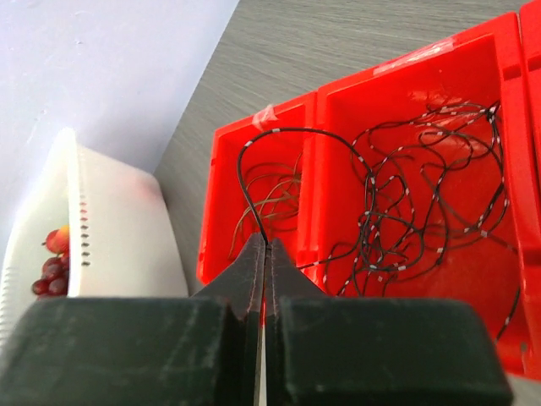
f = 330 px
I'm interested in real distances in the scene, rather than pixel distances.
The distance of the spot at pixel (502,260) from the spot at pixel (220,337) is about 217 millimeters.
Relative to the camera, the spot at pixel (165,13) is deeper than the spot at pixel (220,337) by 467 millimeters.
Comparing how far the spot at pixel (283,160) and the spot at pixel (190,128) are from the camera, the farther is the spot at pixel (190,128).
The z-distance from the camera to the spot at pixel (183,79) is 569 millimeters.
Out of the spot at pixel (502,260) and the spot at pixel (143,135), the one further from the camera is the spot at pixel (143,135).
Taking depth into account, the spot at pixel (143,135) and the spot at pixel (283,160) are 366 millimeters apart.
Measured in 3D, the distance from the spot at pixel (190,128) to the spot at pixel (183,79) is 121 millimeters.
